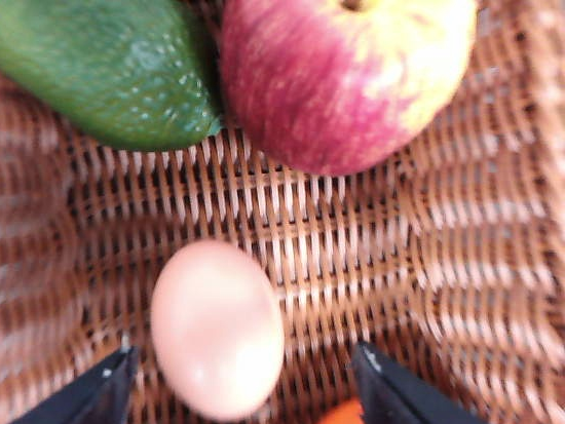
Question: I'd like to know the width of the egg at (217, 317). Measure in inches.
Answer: 1.6

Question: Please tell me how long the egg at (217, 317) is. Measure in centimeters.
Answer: 5.9

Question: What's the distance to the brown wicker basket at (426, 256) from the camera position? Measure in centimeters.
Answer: 17.9

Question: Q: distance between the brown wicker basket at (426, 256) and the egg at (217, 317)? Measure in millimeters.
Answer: 88

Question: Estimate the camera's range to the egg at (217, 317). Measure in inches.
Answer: 5.6

